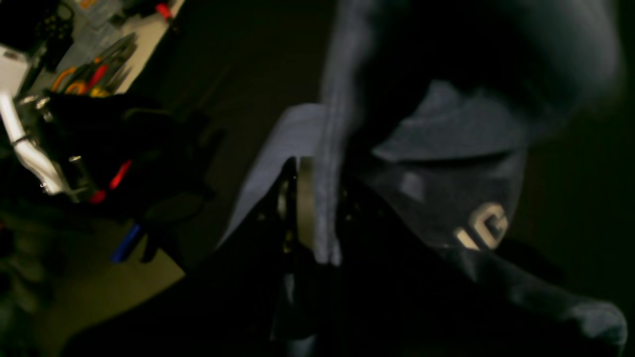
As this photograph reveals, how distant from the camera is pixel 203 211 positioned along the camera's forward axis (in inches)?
12.49

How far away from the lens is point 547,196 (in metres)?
0.198

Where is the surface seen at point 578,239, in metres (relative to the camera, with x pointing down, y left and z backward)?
(0.043, -0.185, -0.190)

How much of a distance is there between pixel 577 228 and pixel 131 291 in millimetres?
435

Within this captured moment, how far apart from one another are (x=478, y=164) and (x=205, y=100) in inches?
13.22

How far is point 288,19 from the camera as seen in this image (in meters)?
0.356

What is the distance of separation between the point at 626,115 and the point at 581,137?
0.038 meters

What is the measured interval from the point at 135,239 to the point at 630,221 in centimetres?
46.8

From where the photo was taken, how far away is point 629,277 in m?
0.174

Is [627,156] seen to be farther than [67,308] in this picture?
No

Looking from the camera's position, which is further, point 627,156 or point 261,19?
point 261,19

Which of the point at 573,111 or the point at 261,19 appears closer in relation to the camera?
the point at 573,111

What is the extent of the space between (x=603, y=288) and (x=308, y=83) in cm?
30.5

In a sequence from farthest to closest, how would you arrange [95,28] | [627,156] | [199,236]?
1. [95,28]
2. [199,236]
3. [627,156]

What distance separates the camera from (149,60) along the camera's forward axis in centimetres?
43.2

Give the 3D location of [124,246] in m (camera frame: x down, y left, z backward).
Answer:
(0.084, 0.239, -0.334)

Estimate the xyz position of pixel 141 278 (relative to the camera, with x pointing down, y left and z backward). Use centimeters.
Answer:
(11.7, 20.8, -31.8)

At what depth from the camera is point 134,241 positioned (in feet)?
1.097

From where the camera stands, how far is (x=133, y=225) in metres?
0.346

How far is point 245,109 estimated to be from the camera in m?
0.340

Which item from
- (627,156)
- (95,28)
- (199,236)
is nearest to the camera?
(627,156)

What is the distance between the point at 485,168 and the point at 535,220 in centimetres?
4.9

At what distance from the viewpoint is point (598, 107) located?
0.653 feet
